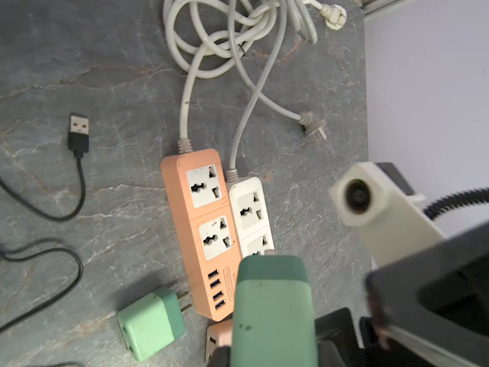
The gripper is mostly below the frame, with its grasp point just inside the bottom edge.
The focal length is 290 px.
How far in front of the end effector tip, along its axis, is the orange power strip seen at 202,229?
roughly 0.171 m

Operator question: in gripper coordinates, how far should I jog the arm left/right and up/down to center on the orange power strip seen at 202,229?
left: 0.060 m; down: 0.061 m

